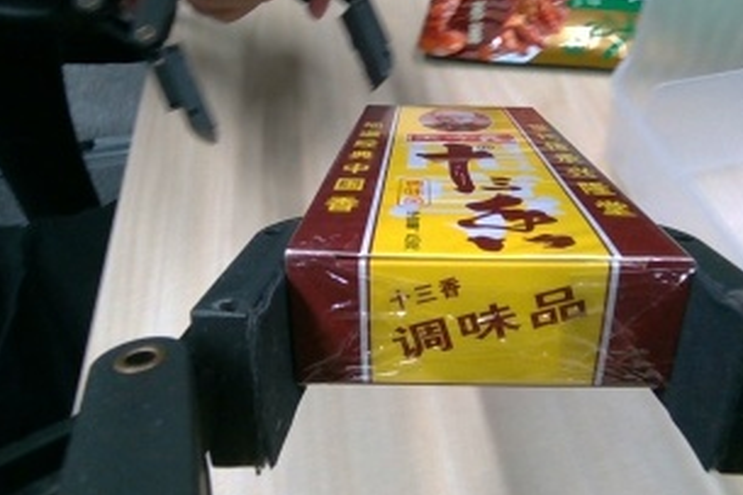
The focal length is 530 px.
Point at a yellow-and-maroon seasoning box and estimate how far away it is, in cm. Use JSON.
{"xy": [476, 252], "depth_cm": 7.9}
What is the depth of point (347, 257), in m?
0.08
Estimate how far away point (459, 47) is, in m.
0.34
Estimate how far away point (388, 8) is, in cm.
39.1
